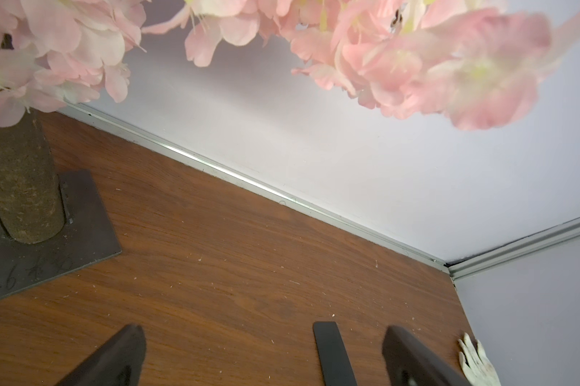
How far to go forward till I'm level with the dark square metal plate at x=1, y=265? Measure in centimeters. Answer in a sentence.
Moving straight along its axis, the tool tip reaches the level of the dark square metal plate after 14.0 cm.

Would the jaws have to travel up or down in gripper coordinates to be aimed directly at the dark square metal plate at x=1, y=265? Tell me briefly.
Move down.

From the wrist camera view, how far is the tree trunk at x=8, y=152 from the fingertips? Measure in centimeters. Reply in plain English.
Straight-line range from the fingertips to the tree trunk at x=8, y=152: 22.4 cm.

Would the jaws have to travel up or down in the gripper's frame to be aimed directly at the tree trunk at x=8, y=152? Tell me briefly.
Shift up.

